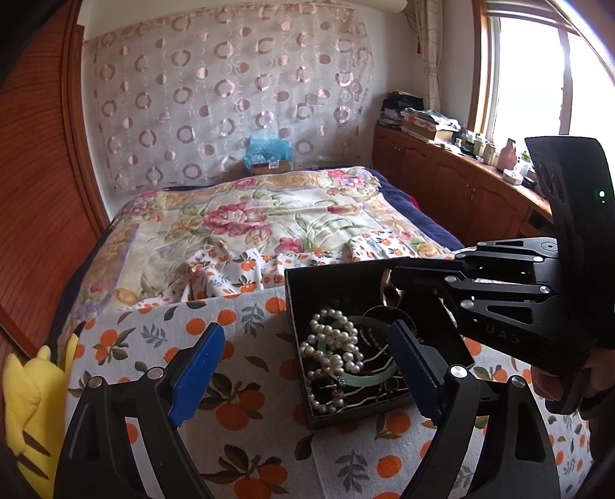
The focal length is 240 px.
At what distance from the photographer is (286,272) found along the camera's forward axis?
0.20 m

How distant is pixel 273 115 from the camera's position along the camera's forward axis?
1597 millimetres

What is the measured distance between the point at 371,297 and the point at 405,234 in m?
0.71

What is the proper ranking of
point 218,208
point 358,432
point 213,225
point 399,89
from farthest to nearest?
point 399,89
point 218,208
point 213,225
point 358,432

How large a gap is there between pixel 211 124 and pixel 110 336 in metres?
1.77

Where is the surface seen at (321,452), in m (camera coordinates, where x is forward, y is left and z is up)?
(0.135, -0.011, -0.145)

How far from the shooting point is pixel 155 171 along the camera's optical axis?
151.6 centimetres

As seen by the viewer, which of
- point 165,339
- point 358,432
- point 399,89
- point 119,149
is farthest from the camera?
point 399,89

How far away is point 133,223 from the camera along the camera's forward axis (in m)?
0.83

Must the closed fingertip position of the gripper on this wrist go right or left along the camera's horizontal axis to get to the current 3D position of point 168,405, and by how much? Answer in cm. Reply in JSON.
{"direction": "left", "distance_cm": 4.5}

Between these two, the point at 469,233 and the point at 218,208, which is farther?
the point at 469,233

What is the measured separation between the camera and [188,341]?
0.668ft

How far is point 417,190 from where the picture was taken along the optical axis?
1.59 metres

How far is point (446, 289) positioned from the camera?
0.385ft

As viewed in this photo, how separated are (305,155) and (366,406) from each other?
6.515 ft

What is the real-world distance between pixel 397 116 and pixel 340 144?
22.19 inches

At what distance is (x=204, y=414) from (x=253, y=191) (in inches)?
42.32

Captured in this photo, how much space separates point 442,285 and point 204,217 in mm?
982

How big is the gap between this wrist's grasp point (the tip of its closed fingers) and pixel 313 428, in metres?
0.09

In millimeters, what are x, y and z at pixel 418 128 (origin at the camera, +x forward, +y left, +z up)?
(1394, -814, 973)

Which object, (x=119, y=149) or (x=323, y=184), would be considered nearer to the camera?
(x=323, y=184)

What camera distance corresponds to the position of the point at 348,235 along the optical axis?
83.2cm

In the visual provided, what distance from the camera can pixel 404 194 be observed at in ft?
3.78

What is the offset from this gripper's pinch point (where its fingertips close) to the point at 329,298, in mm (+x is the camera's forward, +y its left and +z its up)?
(97, -22, -2)

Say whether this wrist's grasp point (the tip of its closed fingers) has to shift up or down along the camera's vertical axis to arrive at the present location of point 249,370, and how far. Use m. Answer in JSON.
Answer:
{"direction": "down", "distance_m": 0.061}

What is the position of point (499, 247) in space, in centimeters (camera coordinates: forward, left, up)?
(13.3, -14.2, 1.0)

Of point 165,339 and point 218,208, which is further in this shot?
point 218,208
